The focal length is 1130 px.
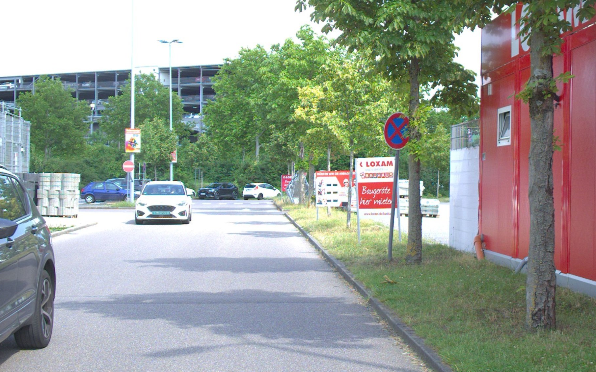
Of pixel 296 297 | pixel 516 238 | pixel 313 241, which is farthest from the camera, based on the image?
pixel 313 241

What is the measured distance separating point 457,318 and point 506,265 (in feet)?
15.0

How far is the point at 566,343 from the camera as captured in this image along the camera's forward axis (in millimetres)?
9027

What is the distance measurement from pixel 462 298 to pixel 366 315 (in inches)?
42.8

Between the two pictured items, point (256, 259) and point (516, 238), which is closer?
point (516, 238)

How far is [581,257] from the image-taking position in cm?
1257

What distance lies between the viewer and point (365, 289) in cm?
1516

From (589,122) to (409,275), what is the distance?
4.04 meters

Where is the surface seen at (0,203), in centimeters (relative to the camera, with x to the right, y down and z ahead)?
(-246, 15, 932)

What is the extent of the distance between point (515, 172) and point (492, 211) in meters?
1.69

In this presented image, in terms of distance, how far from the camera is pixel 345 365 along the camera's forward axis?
9.31 meters

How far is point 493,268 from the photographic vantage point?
1547 cm

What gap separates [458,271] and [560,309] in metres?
5.74

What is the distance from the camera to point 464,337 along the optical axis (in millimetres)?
9937

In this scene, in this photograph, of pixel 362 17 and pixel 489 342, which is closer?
pixel 489 342

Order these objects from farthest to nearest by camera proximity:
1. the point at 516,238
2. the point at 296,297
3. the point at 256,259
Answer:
the point at 256,259 > the point at 516,238 > the point at 296,297

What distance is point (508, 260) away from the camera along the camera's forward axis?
52.4 ft

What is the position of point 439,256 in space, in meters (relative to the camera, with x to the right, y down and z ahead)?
(2.31, 1.15, 18.44)

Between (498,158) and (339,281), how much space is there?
119 inches

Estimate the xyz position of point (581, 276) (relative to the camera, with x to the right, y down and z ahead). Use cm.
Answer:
(314, 100, 1251)

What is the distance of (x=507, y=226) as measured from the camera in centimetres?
1630

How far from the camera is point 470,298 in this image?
12.5 m

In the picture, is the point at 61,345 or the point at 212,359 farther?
the point at 61,345
